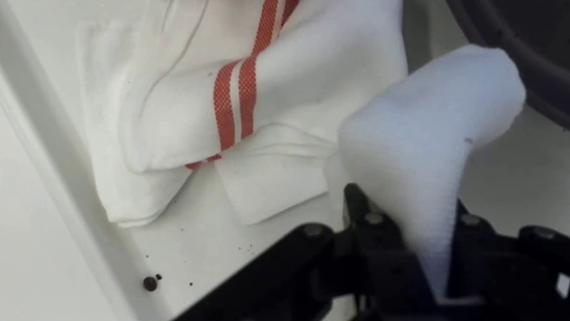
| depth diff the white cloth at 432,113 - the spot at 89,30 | -159 mm |
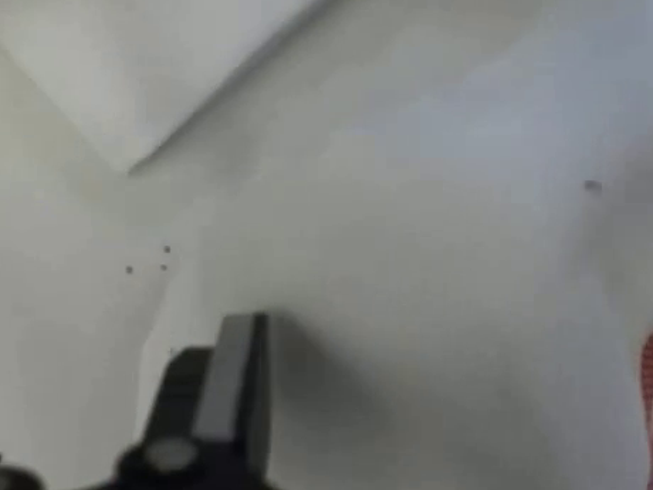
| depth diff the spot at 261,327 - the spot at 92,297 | -52 mm |
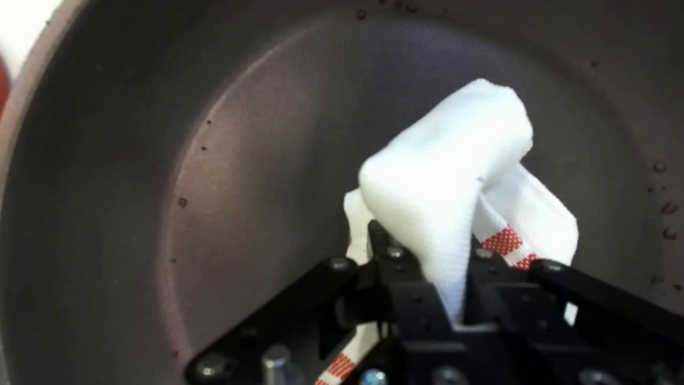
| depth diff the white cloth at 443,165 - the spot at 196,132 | -55 mm |
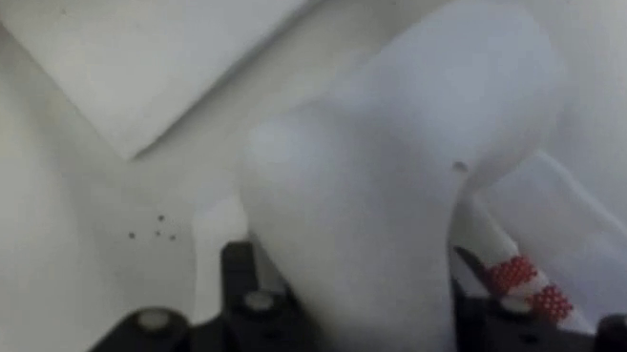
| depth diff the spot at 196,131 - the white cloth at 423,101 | 30 mm |
